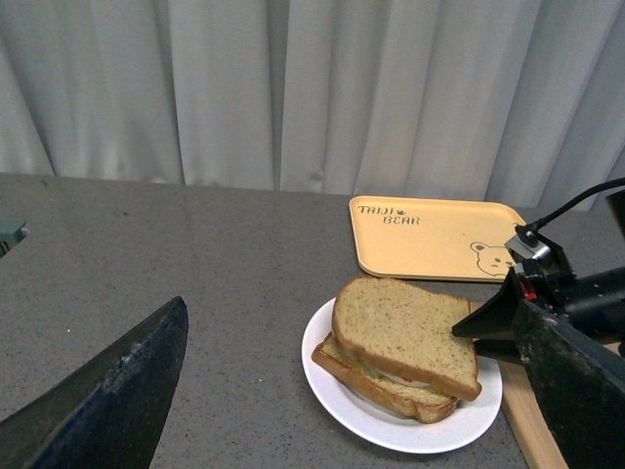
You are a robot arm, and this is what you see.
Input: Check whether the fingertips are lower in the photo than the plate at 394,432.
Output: no
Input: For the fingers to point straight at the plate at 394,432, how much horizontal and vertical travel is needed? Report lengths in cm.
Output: right: 6 / down: 24
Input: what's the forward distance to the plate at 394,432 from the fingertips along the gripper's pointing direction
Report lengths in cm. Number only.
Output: 13
